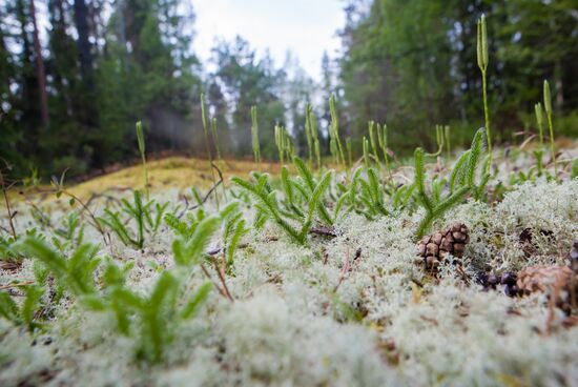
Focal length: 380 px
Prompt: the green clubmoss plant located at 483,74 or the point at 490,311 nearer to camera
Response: the point at 490,311

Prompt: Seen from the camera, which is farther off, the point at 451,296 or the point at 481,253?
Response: the point at 481,253

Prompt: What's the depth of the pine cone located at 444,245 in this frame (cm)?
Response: 29.1 cm

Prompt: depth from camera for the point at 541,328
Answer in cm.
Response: 19.6 cm

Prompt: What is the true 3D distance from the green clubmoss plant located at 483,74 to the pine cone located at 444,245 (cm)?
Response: 16.2 cm

